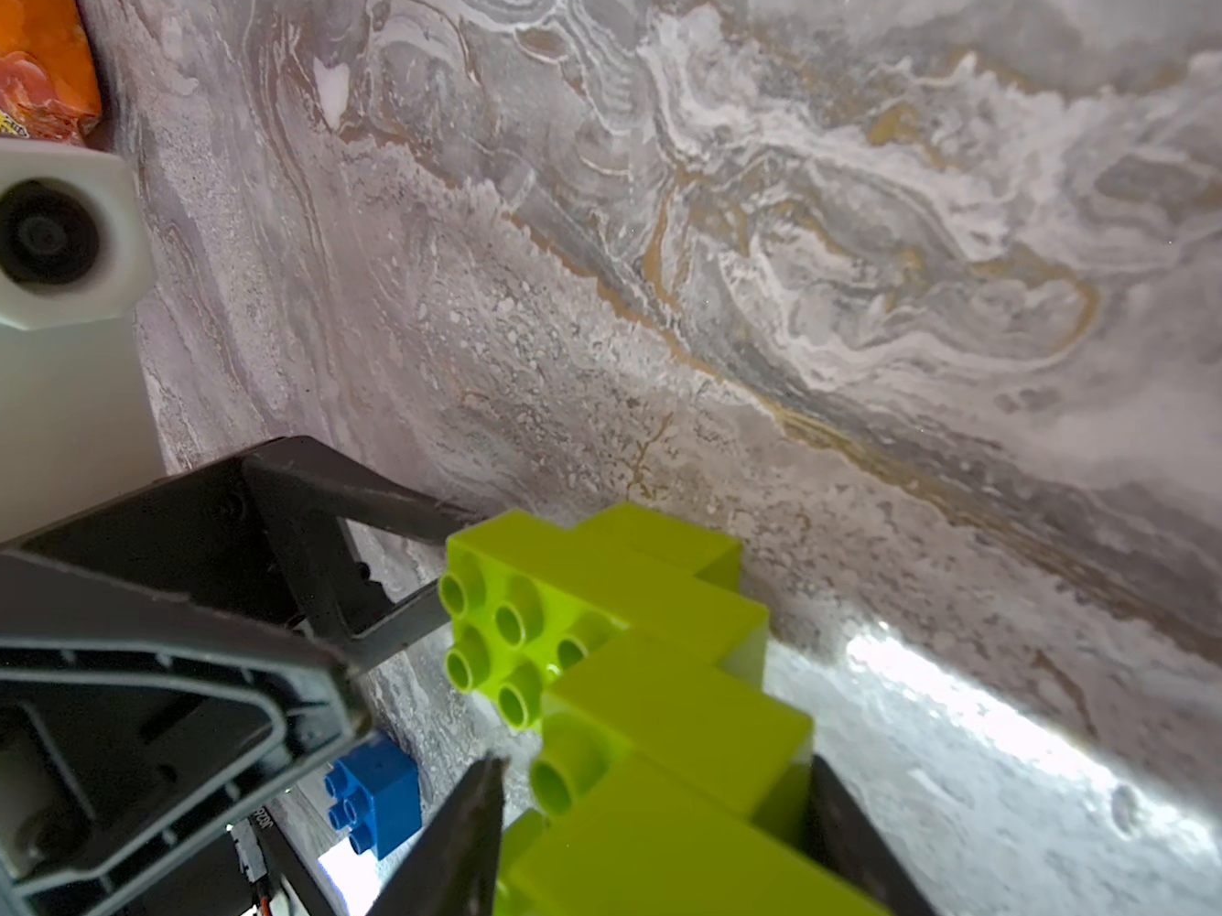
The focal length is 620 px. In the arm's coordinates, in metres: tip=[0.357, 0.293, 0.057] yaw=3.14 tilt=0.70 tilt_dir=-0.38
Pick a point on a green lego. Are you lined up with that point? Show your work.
Green lego: at (542, 588)
Where the gripper would land if lowered straight down: (774, 661)
Error right in the image: about -0.028 m
Error up in the image: about 0.022 m
Image right, in the arm's axes = (cos(yaw), sin(yaw)) = (cos(3.14), sin(3.14)) = (-1.000, 0.002)
Image up, in the arm's axes = (-sin(yaw), cos(yaw)) = (-0.002, -1.000)
Move = error right * image right + error up * image up = -0.028 * (-1.000, 0.002) + 0.022 * (-0.002, -1.000) = (0.028, -0.022) m
Goal = tip + move = (0.357, 0.293) + (0.028, -0.022) = (0.385, 0.271) m
Distance to move = sqrt(0.028^2 + (-0.022)^2) = 0.036 m
Lined up (within 0.02 m)? 0.036 >= 0.02, so no
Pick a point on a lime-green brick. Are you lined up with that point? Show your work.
Lime-green brick: at (676, 909)
Where the gripper would land if lowered straight down: (774, 661)
Error right in the image: about 0.021 m, after correcting for the viewing angle (in raw pixels, the point is left of the landing spot)
Error up in the image: about 0.013 m, after correcting for the viewing angle (in raw pixels, the point is below the landing spot)
Image right, in the arm's axes = (cos(yaw), sin(yaw)) = (cos(3.14), sin(3.14)) = (-1.000, 0.002)
Image up, in the arm's axes = (-sin(yaw), cos(yaw)) = (-0.002, -1.000)
Move = error right * image right + error up * image up = 0.021 * (-1.000, 0.002) + 0.013 * (-0.002, -1.000) = (-0.021, -0.013) m
Goal = tip + move = (0.357, 0.293) + (-0.021, -0.013) = (0.336, 0.280) m
Distance to move = sqrt((-0.021)^2 + (-0.013)^2) = 0.025 m
Lined up (within 0.02 m)? 0.025 >= 0.02, so no
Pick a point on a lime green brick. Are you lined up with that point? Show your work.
Lime green brick: at (640, 699)
Where the gripper would land if lowered straight down: (774, 661)
Error right in the image: about 0.002 m
Error up in the image: about 0.019 m, after correcting for the viewing angle (in raw pixels, the point is below the landing spot)
Image right, in the arm's axes = (cos(yaw), sin(yaw)) = (cos(3.14), sin(3.14)) = (-1.000, 0.002)
Image up, in the arm's axes = (-sin(yaw), cos(yaw)) = (-0.002, -1.000)
Move = error right * image right + error up * image up = 0.002 * (-1.000, 0.002) + 0.019 * (-0.002, -1.000) = (-0.002, -0.019) m
Goal = tip + move = (0.357, 0.293) + (-0.002, -0.019) = (0.355, 0.274) m
Distance to move = sqrt((-0.002)^2 + (-0.019)^2) = 0.019 m
Lined up (within 0.02 m)? 0.019 < 0.02, so yes
